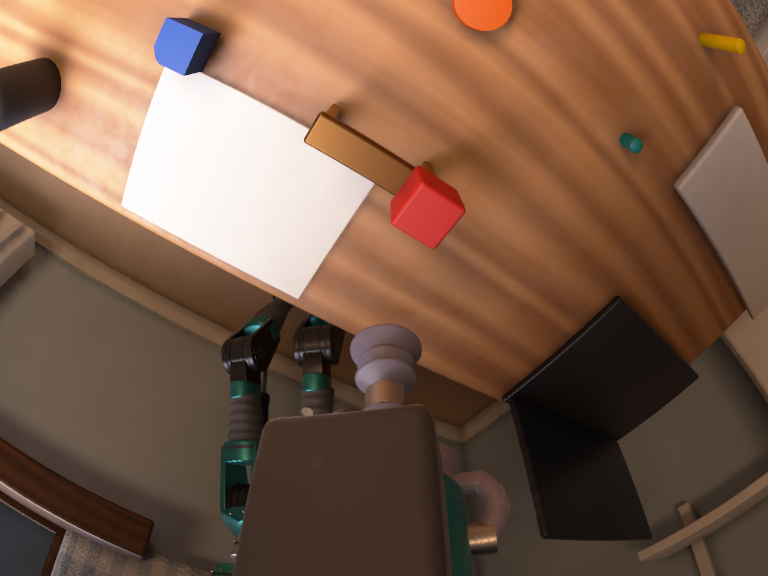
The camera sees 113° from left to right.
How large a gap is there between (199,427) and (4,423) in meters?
0.654

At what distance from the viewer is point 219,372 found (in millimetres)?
1325

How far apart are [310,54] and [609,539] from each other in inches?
27.20

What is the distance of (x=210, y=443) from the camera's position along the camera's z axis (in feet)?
3.629

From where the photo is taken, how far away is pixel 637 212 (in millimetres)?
375

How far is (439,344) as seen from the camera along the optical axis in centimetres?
48.9

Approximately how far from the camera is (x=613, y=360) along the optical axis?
497 mm

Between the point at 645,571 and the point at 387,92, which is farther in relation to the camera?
the point at 645,571

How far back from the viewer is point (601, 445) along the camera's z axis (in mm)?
586

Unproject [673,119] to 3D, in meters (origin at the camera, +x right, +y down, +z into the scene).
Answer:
(0.310, -0.180, 0.308)

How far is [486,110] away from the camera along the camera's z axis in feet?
1.055

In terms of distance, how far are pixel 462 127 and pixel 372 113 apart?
0.083 m

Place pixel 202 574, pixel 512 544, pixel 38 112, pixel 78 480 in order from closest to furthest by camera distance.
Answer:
pixel 38 112
pixel 202 574
pixel 78 480
pixel 512 544

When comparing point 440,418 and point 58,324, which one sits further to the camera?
point 440,418

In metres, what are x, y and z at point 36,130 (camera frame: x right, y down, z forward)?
(-0.413, -0.187, 0.304)

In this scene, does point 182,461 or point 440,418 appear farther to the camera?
point 440,418

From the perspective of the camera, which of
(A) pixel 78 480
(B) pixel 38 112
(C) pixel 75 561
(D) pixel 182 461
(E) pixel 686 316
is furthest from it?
(D) pixel 182 461

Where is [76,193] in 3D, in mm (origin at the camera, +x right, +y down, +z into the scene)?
(-1139, -350, 1097)

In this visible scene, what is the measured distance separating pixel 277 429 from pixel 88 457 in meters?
1.206

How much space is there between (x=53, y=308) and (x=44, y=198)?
1.524 ft

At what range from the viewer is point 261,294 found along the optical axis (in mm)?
1364

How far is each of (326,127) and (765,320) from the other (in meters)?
1.025

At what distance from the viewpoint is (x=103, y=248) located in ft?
4.059
